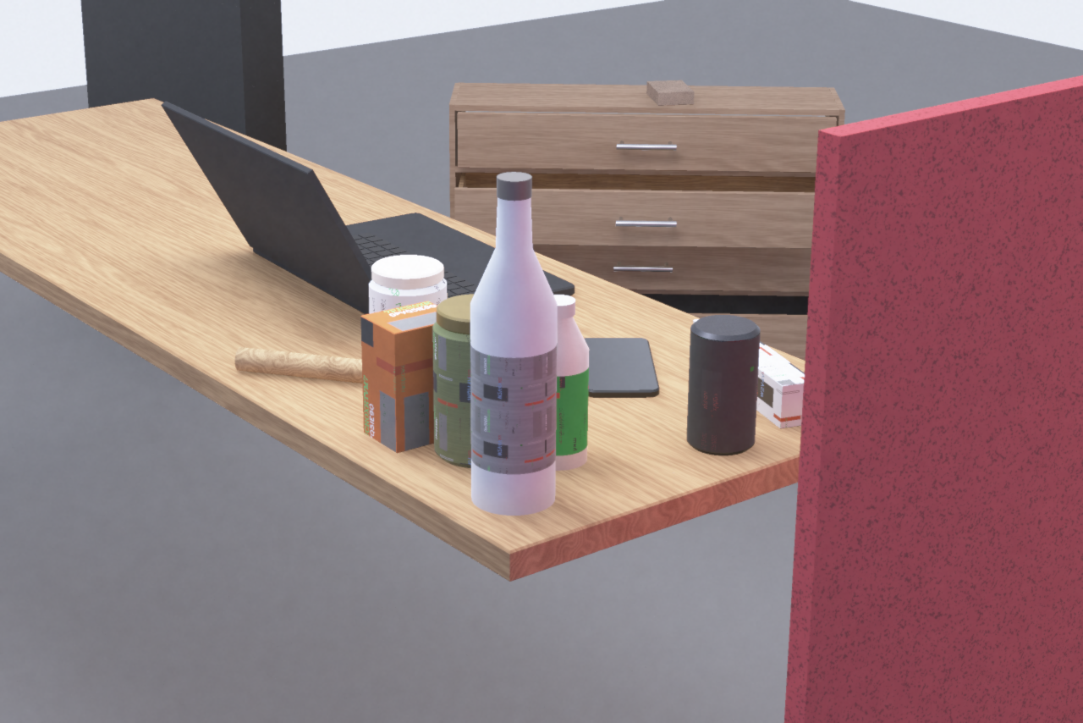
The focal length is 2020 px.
Operator: Set the gripper width for the bottle at pixel x=514, y=367: how wide is it?
Robot: Somewhere near 0.07m.
Operator: Which is bigger, the bottle at pixel x=514, y=367 or the box at pixel x=398, y=376?
Robot: It's the bottle.
Operator: Teleop here, how wide is the can so I can set the jaws?
Robot: Probably around 0.07m.
Operator: how long is the can actually, not in the image
Robot: I'd guess 0.13m.
Operator: Depth estimate for the bottle at pixel x=514, y=367, please.
Robot: Maybe 1.75m.
Operator: How far back from the lens is the phone?
Robot: It's roughly 2.12m from the lens.
